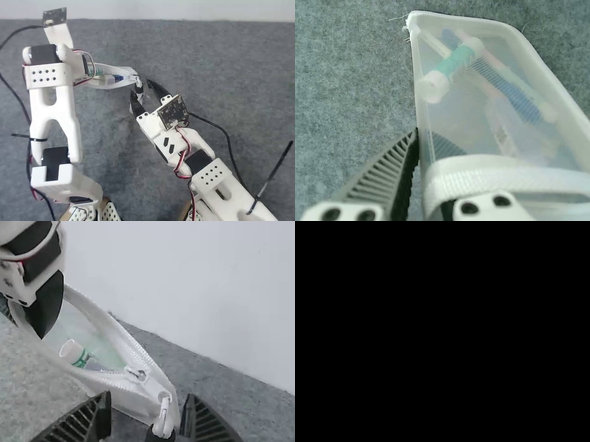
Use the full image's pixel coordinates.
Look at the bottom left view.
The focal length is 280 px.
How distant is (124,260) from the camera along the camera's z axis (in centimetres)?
55.0

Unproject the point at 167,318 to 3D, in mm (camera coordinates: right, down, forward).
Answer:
(37, -25, 544)

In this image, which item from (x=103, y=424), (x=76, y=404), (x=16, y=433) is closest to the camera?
(x=103, y=424)

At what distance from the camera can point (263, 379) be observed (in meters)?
0.485

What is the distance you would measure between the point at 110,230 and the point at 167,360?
0.876ft

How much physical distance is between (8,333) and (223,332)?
1.213 ft

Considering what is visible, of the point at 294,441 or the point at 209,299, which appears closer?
the point at 294,441

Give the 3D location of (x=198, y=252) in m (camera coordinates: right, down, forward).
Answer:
(0.080, -0.126, 0.465)

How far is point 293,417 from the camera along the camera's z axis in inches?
16.59

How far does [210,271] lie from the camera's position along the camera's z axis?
46.6 cm

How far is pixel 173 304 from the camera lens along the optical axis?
52.6 centimetres

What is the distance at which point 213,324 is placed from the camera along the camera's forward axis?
497 mm

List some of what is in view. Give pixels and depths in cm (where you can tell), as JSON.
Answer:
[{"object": "zip slider", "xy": [137, 375]}, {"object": "white wall", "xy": [209, 266], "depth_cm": 46.3}]

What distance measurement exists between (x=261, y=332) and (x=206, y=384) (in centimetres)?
11.8

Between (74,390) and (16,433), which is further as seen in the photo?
(74,390)

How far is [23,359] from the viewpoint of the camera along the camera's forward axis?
0.426 m

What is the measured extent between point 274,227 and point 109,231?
0.290 metres

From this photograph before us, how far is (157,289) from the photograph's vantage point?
53.2cm
